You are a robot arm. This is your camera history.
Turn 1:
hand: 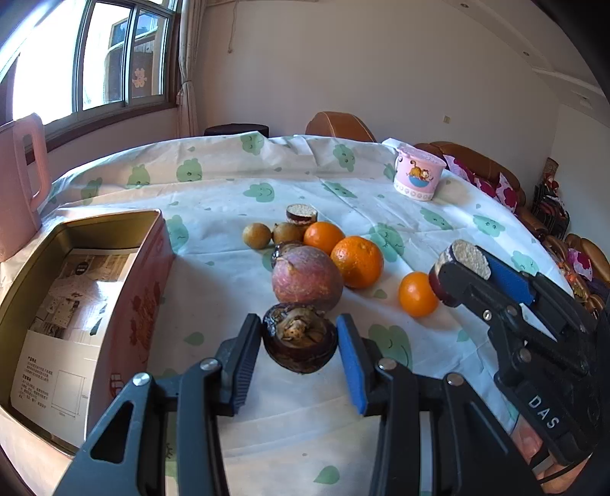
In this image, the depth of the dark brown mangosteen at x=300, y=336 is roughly 10.4 cm.
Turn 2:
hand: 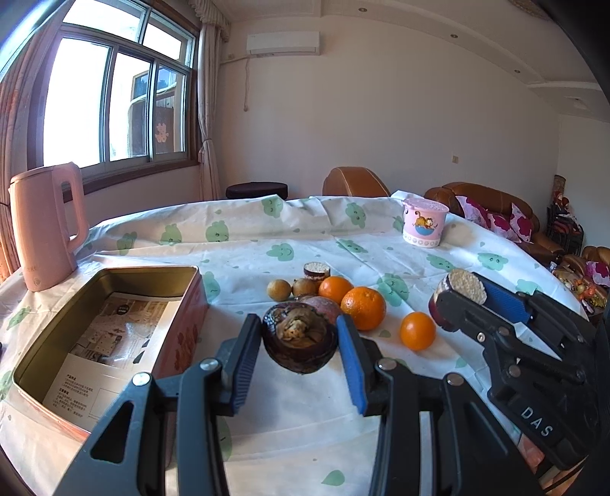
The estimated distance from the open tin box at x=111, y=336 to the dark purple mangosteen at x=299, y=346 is 21.7 cm.
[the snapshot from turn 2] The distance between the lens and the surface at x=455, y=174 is 228.5 cm.
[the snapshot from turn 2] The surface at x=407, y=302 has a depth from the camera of 25.6 cm.
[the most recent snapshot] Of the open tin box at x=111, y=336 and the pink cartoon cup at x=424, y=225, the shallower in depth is the open tin box.
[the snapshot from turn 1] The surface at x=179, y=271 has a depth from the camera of 18.5 cm.
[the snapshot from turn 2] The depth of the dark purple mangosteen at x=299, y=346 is 10.4 cm.
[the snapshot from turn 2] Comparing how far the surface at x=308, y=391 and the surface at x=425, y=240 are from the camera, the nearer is the surface at x=308, y=391.
